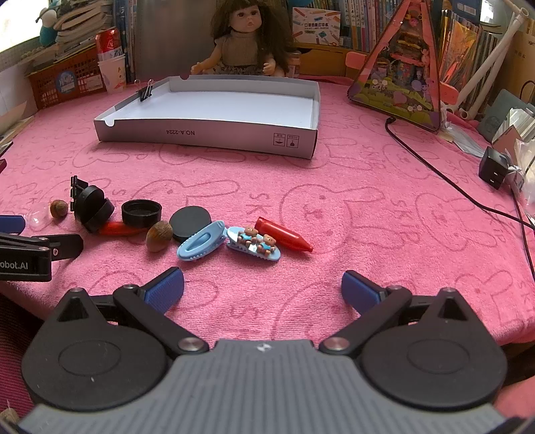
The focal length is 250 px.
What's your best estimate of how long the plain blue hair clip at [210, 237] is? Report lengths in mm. 38 millimeters
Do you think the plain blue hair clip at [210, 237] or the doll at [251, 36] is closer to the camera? The plain blue hair clip
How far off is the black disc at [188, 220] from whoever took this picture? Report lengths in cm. 18.4 centimeters
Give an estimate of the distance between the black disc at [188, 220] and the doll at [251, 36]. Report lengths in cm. 45.3 centimeters
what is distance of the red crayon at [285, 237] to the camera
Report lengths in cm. 17.2 centimeters
